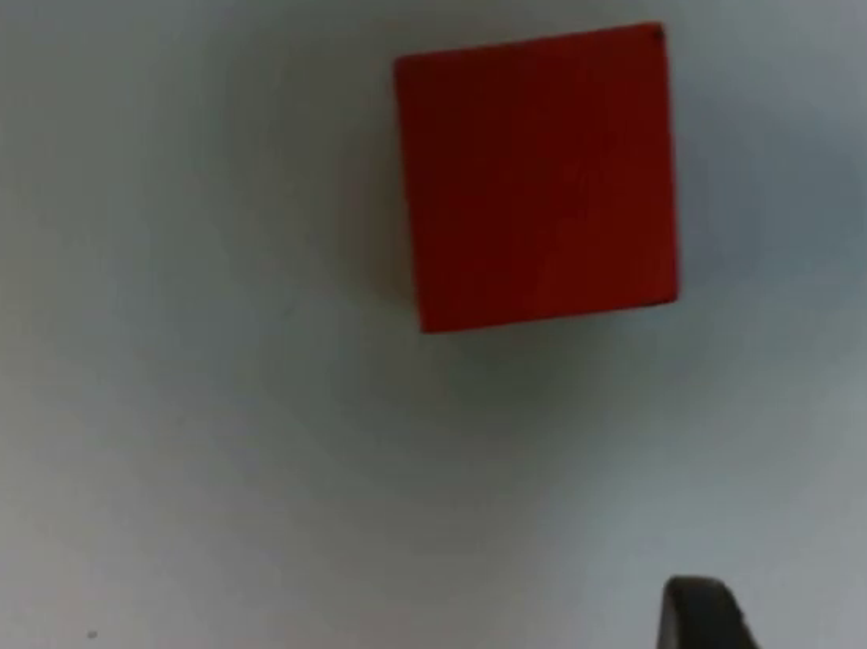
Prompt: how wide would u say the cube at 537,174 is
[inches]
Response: About 2.0 inches.

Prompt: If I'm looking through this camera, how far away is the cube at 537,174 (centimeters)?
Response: About 17.8 centimeters.

